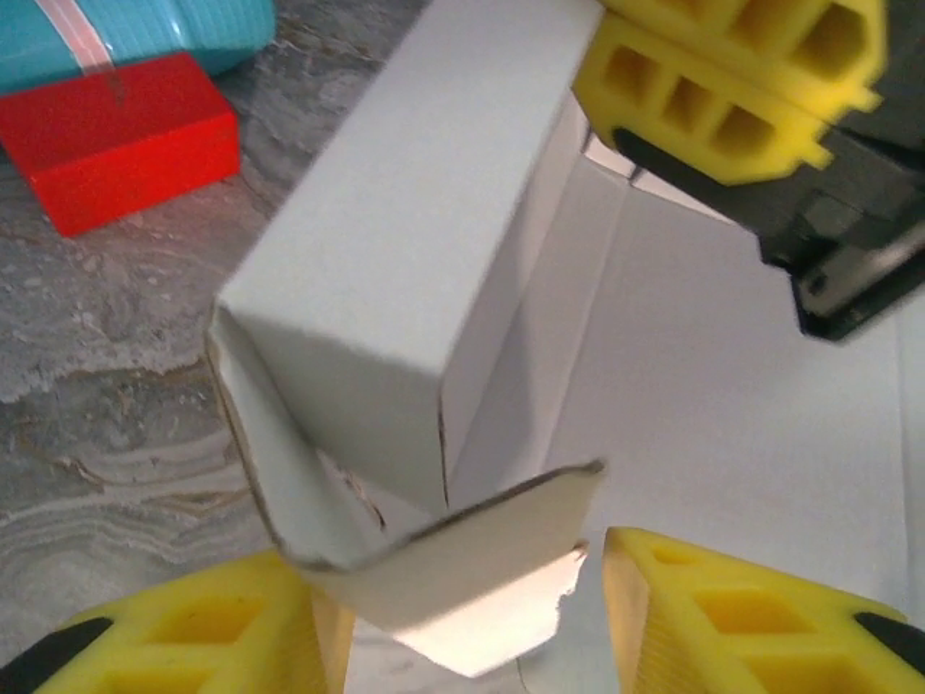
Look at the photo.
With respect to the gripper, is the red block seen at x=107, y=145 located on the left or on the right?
left

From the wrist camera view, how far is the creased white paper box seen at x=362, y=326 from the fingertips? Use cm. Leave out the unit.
5.2

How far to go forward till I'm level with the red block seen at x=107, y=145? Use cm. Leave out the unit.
9.9

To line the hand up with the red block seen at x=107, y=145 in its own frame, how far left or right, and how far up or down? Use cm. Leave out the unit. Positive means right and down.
-10.5, -5.5

